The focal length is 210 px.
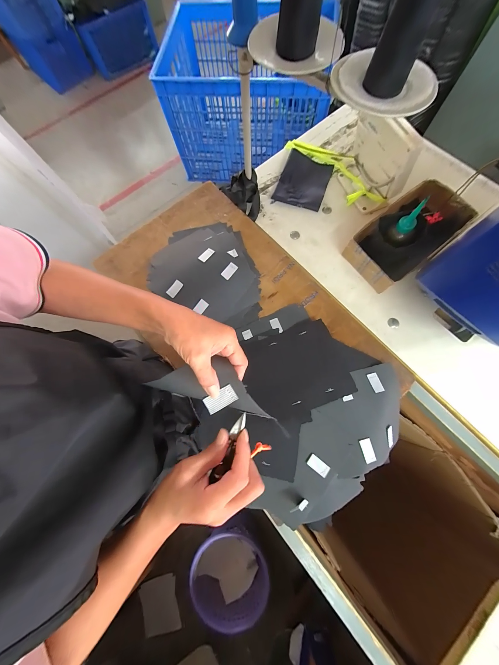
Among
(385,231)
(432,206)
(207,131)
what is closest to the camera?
(385,231)

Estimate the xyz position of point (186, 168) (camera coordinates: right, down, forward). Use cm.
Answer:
(-46.8, -121.6, 158.5)

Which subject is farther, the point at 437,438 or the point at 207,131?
the point at 207,131

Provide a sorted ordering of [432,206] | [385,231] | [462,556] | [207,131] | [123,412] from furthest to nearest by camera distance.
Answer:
1. [207,131]
2. [462,556]
3. [432,206]
4. [385,231]
5. [123,412]

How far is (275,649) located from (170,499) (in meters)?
1.24

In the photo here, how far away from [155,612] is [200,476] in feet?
5.05

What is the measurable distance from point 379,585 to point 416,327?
77.7 centimetres

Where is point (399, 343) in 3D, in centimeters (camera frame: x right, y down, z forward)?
(33.3, 2.5, 47.7)

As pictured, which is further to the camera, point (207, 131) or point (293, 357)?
point (207, 131)

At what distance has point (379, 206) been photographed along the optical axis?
21.76 inches

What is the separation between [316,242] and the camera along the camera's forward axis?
548mm

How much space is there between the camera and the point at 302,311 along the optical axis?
1.614ft

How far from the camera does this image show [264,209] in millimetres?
584

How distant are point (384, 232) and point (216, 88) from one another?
1.20 meters

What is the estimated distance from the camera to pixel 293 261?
1.752 ft

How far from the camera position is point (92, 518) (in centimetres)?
16.8

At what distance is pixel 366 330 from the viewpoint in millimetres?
476

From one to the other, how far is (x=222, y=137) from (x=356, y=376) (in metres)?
1.72

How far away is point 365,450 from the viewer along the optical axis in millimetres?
380

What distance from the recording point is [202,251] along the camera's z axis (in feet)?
1.61

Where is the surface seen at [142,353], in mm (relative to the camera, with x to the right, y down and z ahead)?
(-211, 42, 421)

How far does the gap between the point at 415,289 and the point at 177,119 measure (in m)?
1.63

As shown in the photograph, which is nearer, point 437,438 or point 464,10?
point 437,438
